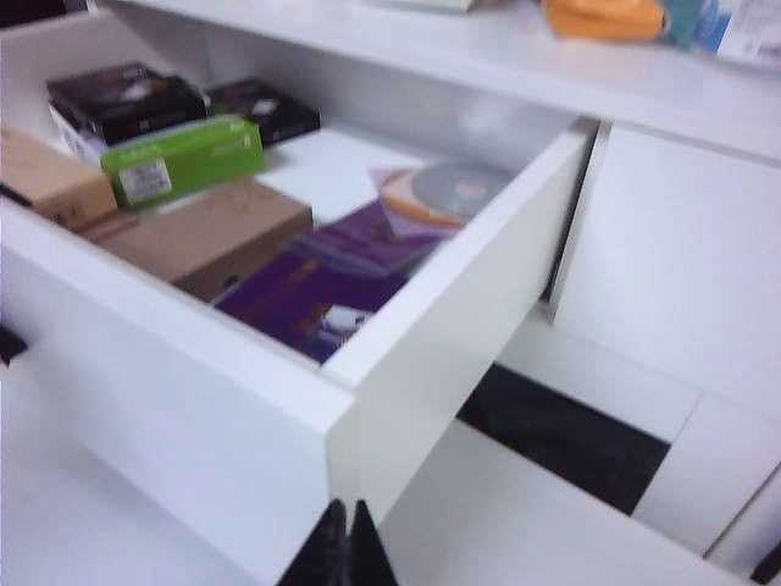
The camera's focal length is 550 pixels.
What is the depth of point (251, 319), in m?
0.364
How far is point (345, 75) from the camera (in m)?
0.628
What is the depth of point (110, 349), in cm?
24.9
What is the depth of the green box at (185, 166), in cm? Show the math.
Real span ≈ 5.8 cm
Edge pixels: (174, 129), (193, 191)
Span in pixels = √((193 - 174)² + (191 - 129)²) = 65 px
Distance = focal length · real span / span in pixels = 550 · 5.8 / 65 = 49.1 cm
